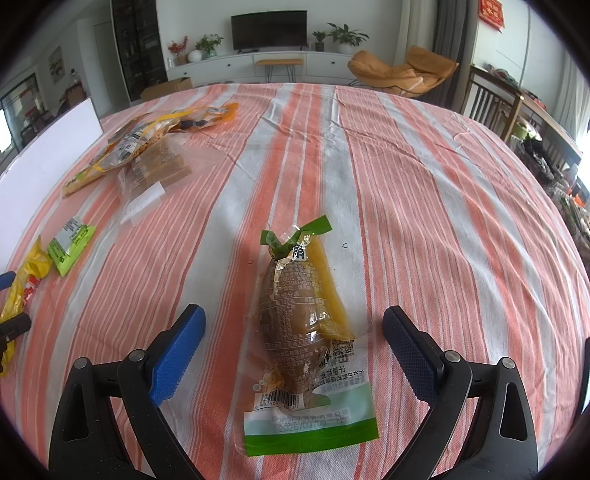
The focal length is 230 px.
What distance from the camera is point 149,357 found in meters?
0.064

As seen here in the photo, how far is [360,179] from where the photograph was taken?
0.182 metres

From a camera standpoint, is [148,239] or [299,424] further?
[148,239]

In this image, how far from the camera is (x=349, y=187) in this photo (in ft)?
0.578

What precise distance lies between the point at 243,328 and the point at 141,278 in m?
0.081

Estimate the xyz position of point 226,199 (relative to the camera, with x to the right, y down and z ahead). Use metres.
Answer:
(-0.050, -0.034, 0.170)

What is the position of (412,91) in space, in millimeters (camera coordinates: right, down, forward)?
(879, -1113, 1206)

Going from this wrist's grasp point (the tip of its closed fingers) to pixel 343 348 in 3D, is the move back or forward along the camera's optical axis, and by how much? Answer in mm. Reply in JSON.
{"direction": "back", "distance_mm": 34}

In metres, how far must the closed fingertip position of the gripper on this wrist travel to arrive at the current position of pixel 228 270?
0.045

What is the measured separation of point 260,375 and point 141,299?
0.291 feet

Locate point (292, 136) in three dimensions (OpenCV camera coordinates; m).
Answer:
(0.001, -0.118, 0.230)

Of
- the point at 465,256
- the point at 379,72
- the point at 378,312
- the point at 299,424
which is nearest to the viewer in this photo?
the point at 299,424

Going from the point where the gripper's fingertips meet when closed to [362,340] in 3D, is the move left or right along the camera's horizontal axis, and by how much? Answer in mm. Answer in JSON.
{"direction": "right", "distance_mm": 35}

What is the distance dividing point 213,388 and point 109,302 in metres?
0.095

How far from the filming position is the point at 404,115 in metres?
0.297

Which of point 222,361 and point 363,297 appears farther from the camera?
point 363,297

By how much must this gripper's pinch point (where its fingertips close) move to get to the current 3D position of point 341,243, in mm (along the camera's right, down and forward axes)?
(31, -37, 14)

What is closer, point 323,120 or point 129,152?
point 129,152

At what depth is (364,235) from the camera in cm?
14.7

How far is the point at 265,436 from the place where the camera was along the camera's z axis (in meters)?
0.076

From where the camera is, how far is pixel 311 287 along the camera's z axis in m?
0.100

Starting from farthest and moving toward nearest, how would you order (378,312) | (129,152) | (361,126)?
(361,126) → (129,152) → (378,312)

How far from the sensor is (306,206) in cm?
16.3

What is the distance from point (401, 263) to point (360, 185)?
76 mm

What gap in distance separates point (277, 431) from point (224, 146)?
24.9cm

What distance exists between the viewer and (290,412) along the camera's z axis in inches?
3.34
